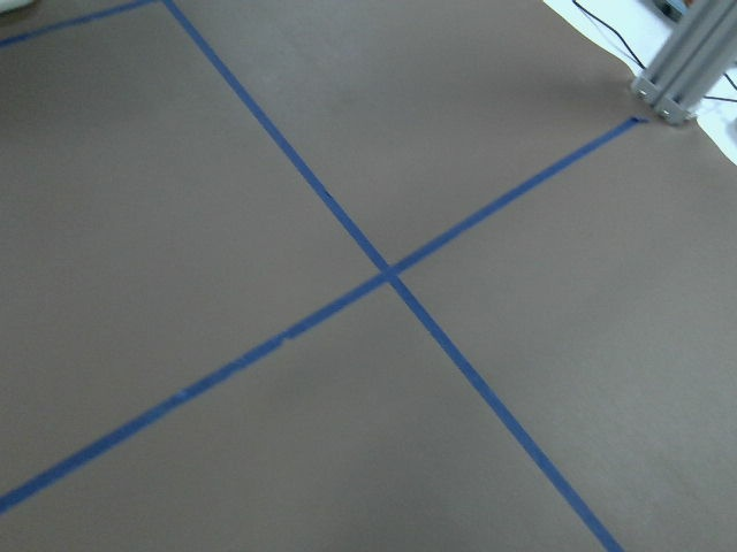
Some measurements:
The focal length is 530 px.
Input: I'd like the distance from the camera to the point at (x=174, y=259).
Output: 435 mm
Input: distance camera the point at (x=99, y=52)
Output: 542 mm
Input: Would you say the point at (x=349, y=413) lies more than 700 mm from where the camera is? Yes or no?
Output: No
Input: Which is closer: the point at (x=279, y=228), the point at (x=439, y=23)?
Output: The point at (x=279, y=228)
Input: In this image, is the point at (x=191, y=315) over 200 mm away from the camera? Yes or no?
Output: Yes
